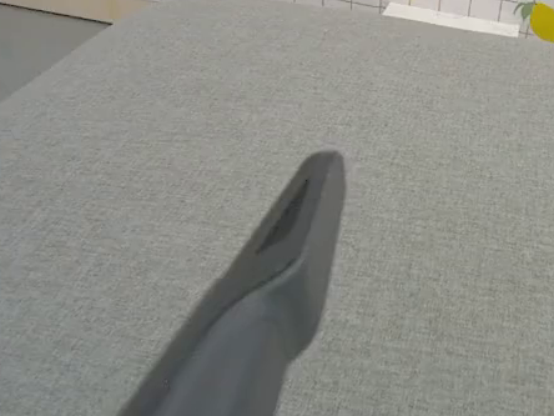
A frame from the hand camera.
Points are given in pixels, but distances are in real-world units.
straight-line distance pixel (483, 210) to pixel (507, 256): 3 centimeters
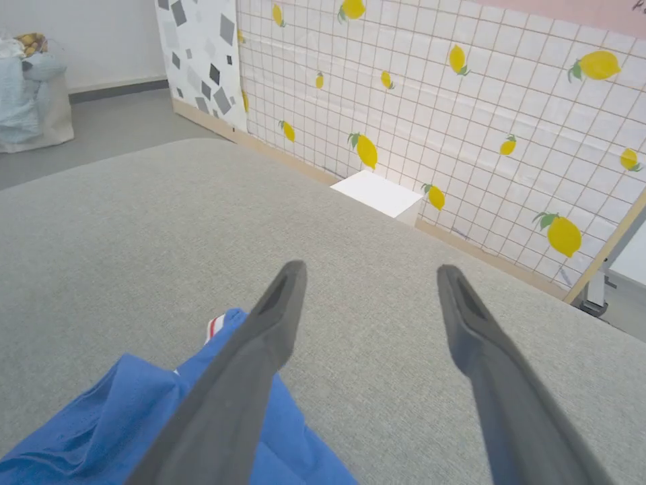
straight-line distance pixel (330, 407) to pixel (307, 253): 16 centimeters
